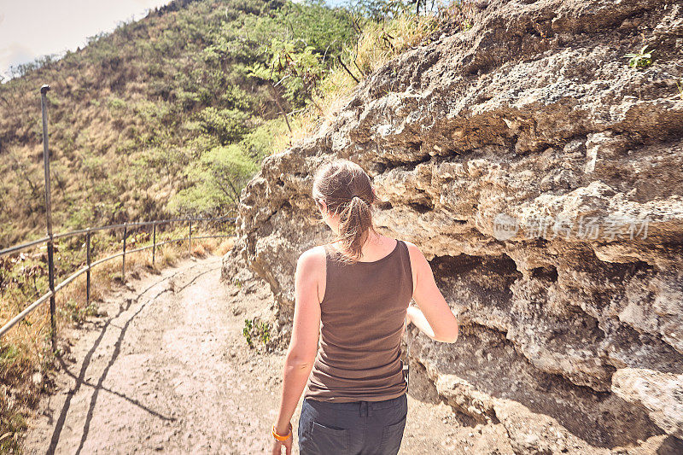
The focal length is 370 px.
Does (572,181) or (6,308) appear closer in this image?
(572,181)

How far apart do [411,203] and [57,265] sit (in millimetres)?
13367

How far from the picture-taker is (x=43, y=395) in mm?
3525

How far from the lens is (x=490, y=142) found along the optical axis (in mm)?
2953

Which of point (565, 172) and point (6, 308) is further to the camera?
point (6, 308)

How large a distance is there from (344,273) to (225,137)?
23.7 m

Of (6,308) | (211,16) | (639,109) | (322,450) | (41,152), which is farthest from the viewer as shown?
(211,16)

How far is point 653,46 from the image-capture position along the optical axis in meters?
2.25

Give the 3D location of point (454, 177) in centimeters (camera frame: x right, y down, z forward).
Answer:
(94, -42, 304)

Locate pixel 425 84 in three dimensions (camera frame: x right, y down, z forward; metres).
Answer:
(0.79, -1.34, 3.44)

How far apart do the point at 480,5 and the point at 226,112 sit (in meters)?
22.2

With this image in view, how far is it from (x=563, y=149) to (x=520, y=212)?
512 millimetres

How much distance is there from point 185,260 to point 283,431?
10.1 meters

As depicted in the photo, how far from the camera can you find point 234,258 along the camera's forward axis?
7.24 metres

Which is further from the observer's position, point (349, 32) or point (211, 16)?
point (211, 16)

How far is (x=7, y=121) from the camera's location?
25969mm

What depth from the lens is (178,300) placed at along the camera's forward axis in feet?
22.6

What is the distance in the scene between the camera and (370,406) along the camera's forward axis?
4.53ft

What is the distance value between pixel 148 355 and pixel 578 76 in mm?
5357

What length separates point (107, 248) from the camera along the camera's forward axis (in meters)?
14.7

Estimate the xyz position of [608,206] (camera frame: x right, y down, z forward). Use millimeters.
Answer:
(1611, -129, 2215)

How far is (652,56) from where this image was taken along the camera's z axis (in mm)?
2240

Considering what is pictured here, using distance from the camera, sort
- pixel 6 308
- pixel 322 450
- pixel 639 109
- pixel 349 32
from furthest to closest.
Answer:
1. pixel 349 32
2. pixel 6 308
3. pixel 639 109
4. pixel 322 450
